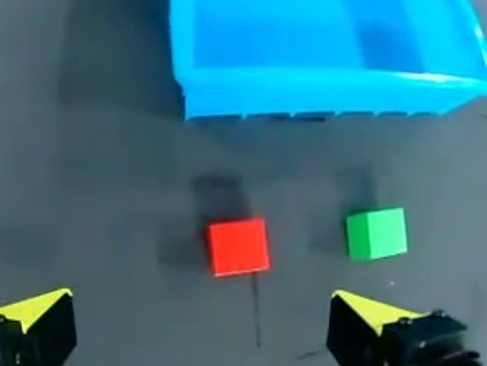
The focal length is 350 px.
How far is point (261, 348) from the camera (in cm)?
20.2
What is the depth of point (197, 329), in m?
0.203
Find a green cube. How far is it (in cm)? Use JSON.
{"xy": [377, 234], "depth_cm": 19.4}
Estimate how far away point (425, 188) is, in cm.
23.3
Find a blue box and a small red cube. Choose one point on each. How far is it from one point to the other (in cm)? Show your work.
Blue box: pixel (316, 7), depth ≈ 25.5 cm
Small red cube: pixel (239, 242), depth ≈ 19.0 cm
Gap in the image plane ≈ 18.5 cm
Depth gap = 25.5 - 19.0 = 6.5 cm
Distance = √(gap in the image plane² + depth gap²) = √(18.5² + 6.5²) = 19.6 cm
